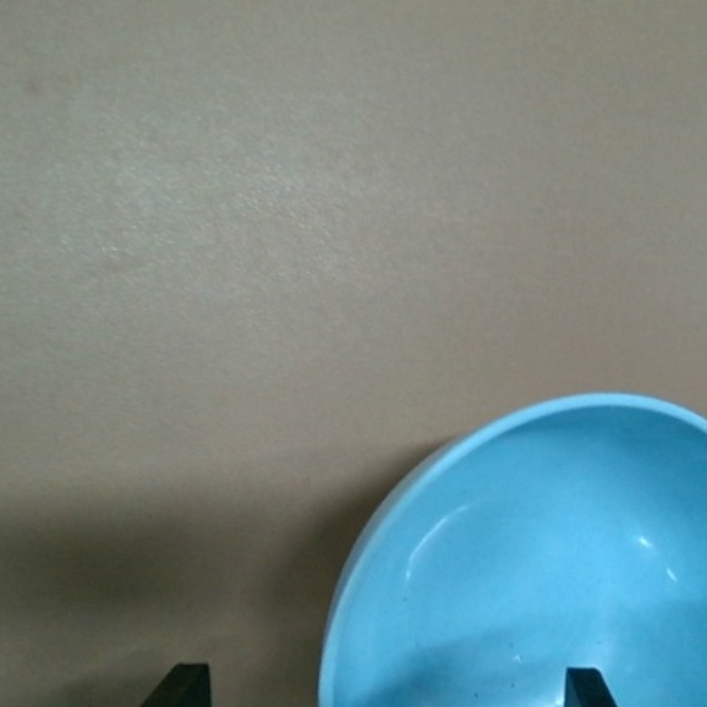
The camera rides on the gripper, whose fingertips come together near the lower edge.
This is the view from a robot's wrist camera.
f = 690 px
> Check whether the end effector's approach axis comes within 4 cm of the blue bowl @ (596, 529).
Nope.
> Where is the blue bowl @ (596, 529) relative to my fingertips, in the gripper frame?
Right 6.0 cm / up 2.8 cm / forward 4.7 cm.
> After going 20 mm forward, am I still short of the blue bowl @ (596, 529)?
Yep.
